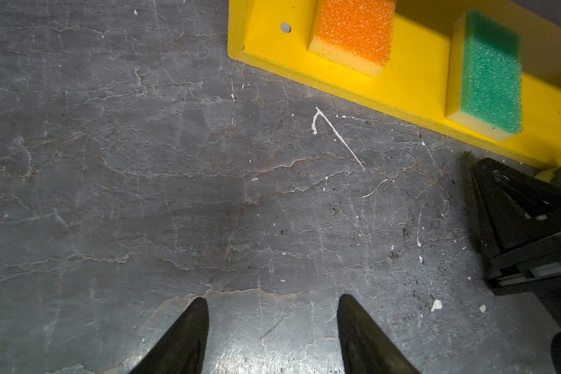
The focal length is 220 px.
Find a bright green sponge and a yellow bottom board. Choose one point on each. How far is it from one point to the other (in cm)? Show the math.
Bright green sponge: at (485, 62), depth: about 21.7 cm
Yellow bottom board: at (406, 92), depth: about 21.5 cm
Gap in the image plane: about 8.5 cm
Depth gap = 21.7 - 21.5 = 0.2 cm
Distance = sqrt(gap in the image plane^2 + depth gap^2) = sqrt(8.5^2 + 0.2^2) = 8.5 cm
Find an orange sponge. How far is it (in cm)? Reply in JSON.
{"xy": [351, 34], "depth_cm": 18.6}
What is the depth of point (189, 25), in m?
0.189
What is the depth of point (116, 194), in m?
0.154
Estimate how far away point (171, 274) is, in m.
0.153
